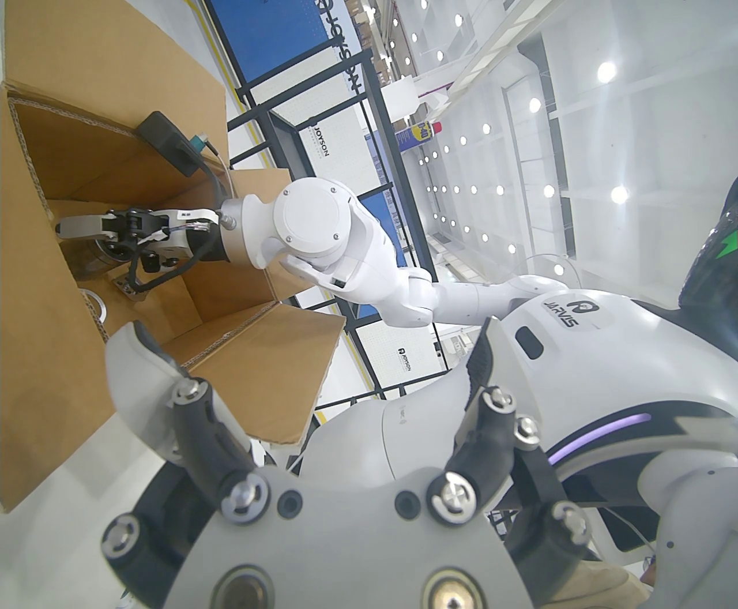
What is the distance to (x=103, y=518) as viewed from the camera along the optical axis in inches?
10.62

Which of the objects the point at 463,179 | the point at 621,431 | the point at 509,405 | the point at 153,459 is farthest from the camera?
the point at 463,179

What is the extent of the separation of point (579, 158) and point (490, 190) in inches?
68.95

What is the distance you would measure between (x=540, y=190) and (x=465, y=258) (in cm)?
207.5

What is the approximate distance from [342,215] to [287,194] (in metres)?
0.057

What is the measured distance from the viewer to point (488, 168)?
17.732ft

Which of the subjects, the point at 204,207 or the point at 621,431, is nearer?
the point at 621,431

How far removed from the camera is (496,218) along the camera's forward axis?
225.88 inches

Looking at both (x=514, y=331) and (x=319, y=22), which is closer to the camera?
(x=514, y=331)

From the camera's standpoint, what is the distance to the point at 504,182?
17.082 ft

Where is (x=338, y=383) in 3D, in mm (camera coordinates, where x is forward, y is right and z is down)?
(2810, -147, 748)

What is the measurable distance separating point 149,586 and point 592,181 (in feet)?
18.594

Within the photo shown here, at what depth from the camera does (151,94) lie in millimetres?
270

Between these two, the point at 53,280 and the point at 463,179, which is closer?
the point at 53,280

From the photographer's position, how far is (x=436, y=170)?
6109 millimetres

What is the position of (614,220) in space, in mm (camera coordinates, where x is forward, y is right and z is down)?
(3845, 3884, -1319)

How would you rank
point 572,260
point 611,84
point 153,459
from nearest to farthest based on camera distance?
point 153,459 → point 611,84 → point 572,260

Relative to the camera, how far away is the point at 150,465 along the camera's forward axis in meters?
0.343

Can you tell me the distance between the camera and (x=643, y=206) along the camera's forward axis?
3429mm

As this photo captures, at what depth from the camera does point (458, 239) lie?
6.585 m

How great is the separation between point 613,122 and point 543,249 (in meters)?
2.212

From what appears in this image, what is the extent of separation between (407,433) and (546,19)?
5.711m

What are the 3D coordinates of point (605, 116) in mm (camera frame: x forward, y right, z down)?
(3368, 3390, -2583)
